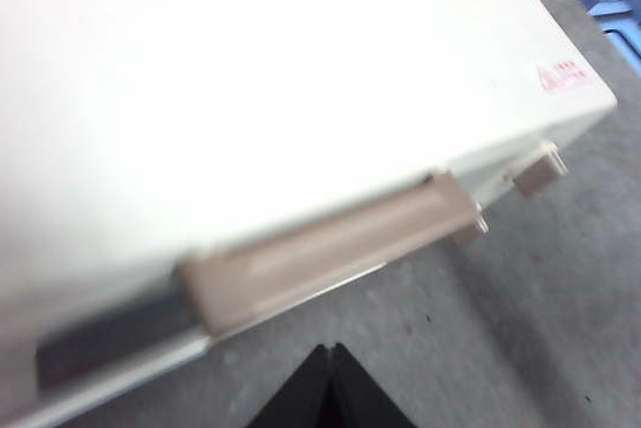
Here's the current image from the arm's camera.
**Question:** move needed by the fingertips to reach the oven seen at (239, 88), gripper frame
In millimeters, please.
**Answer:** left 35, up 51, forward 96

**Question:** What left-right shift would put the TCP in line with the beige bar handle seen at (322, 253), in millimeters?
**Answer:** left 4

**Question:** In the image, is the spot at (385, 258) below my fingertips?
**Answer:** no

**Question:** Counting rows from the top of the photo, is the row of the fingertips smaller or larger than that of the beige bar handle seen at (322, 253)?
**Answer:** larger

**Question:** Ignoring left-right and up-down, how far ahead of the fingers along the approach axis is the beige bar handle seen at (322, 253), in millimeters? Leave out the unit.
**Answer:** 74

